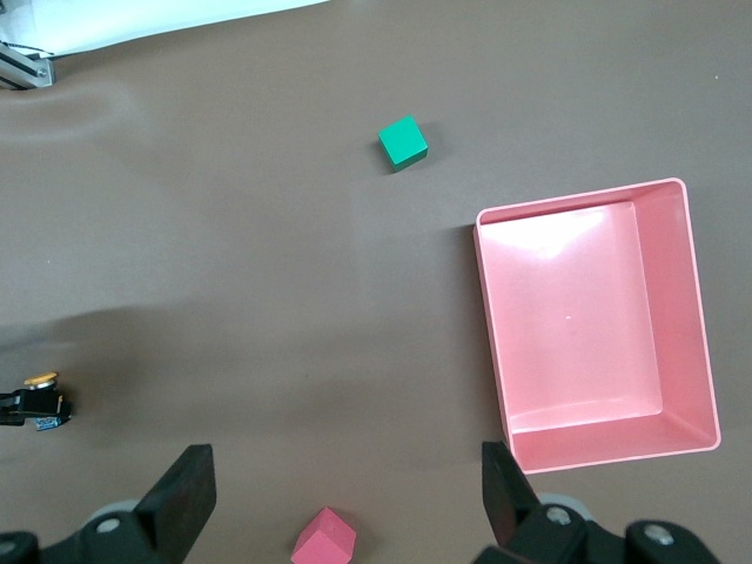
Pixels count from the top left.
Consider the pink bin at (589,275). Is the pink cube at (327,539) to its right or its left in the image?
Left.

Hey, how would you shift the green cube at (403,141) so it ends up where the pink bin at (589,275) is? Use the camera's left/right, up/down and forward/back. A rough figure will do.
256 millimeters right / 174 millimeters down / 27 millimeters forward.

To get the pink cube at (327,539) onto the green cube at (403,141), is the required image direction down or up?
Up.

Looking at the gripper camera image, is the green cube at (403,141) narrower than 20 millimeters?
No.

